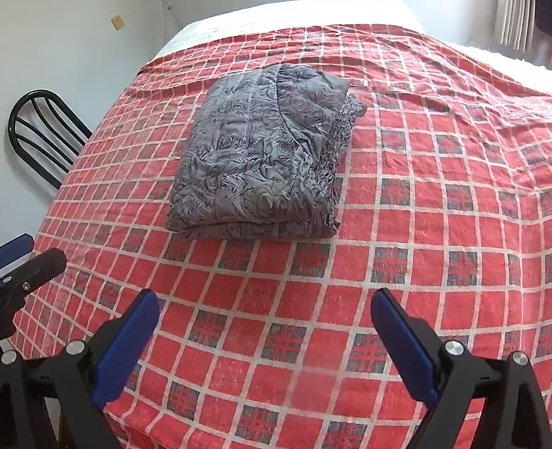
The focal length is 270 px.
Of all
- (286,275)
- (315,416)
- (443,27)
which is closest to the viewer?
(315,416)

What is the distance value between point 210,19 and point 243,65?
0.68 meters

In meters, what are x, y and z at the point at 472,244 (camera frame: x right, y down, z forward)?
(0.246, 0.026, 0.274)

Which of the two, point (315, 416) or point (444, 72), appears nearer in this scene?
point (315, 416)

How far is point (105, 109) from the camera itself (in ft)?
4.14

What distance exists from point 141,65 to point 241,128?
1716 millimetres

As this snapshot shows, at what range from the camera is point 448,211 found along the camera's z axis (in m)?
0.30

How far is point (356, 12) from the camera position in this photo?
717mm

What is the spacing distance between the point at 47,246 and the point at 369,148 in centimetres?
66.8

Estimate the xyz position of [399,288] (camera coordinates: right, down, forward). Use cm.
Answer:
(13.7, 7.1, 27.3)

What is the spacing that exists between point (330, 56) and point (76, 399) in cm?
68.5

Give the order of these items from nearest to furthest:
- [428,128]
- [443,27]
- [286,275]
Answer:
1. [286,275]
2. [428,128]
3. [443,27]

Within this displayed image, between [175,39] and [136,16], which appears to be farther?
[136,16]

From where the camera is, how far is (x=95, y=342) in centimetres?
7.5

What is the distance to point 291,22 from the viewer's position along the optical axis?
2.426ft

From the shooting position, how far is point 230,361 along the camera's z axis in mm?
268

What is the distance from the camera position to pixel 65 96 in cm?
97.6

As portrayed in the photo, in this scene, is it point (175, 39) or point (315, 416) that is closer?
point (315, 416)

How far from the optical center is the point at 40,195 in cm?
93.7

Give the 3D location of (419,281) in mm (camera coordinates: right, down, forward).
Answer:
(162, 65, 272)

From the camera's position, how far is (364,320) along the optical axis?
0.26 m

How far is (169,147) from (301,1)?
95.1cm

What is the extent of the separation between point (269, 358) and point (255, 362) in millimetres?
15
